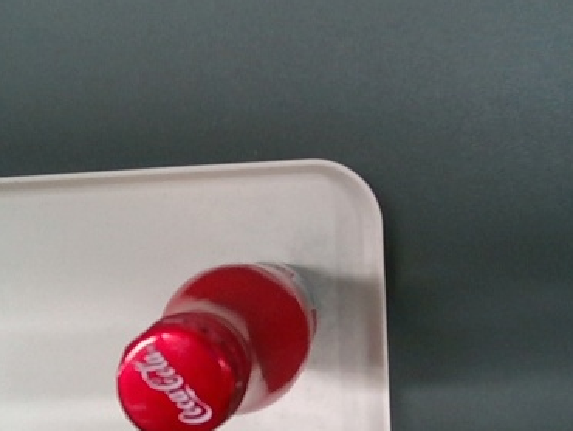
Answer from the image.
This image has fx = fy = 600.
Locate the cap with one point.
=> column 181, row 386
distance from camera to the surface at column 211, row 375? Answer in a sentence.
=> In camera coordinates, the surface at column 211, row 375 has a depth of 14.7 centimeters.
